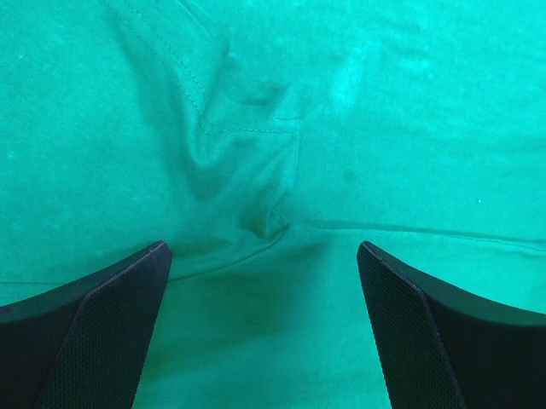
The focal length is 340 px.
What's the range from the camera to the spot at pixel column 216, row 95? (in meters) Around 0.161 m
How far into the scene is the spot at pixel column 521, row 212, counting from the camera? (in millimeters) Around 214 mm
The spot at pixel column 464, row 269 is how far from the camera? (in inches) Around 7.9 in
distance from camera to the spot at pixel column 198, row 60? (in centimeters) Around 15.9 cm
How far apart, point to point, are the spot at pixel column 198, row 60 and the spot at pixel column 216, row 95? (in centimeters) Around 1.8 cm
